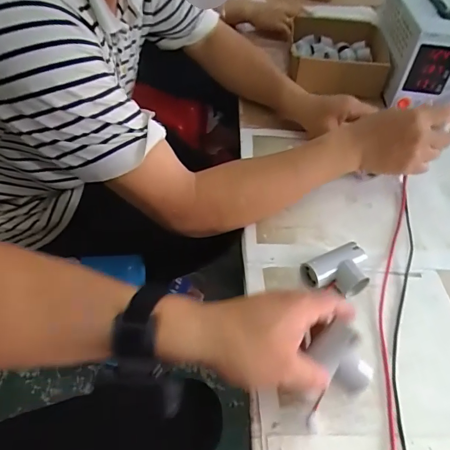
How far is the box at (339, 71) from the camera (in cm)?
83.3
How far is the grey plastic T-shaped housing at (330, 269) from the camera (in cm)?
46.1
